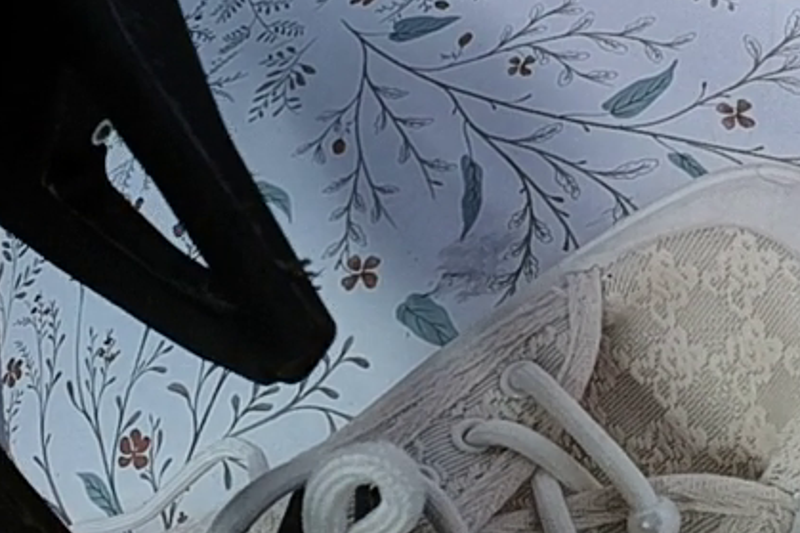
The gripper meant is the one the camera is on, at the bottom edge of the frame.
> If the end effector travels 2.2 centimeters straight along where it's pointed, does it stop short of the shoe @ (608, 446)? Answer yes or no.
no
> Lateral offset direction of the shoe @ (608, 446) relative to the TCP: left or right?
right
